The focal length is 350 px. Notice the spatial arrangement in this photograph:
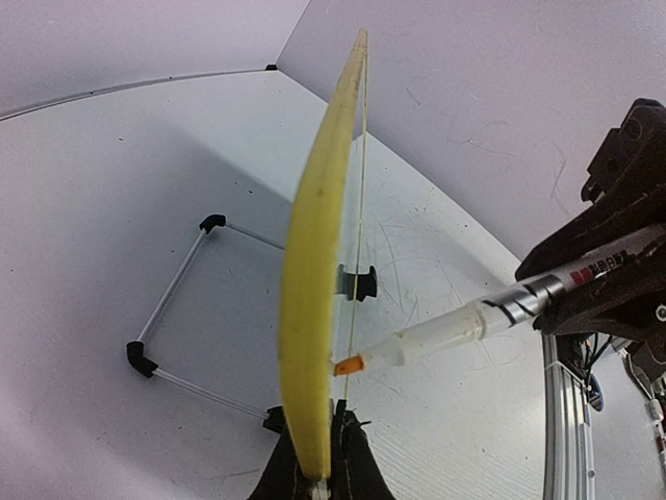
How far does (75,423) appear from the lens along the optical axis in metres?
0.155

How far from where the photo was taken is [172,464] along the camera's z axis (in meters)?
0.170

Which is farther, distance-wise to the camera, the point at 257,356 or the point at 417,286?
the point at 417,286

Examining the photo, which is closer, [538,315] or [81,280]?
[538,315]

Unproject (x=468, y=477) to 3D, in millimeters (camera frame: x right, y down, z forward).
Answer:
(131, 211, 254)

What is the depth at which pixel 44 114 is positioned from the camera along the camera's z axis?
11.84 inches

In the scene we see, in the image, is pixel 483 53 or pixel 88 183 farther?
pixel 483 53

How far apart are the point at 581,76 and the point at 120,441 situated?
0.809m

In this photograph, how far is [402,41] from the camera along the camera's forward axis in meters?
0.619

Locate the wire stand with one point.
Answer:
(170,291)

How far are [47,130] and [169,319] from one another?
0.262 metres

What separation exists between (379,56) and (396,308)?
1.762ft

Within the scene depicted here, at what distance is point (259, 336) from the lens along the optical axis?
26.6cm

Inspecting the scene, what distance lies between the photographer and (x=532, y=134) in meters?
0.585

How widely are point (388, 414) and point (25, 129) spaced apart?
1.503ft

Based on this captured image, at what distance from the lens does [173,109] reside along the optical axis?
0.426 metres

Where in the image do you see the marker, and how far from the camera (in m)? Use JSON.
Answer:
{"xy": [458, 331], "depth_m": 0.080}

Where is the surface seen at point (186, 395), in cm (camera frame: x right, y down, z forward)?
(-9.0, 9.9, 20.6)

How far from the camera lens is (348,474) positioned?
2.43 inches
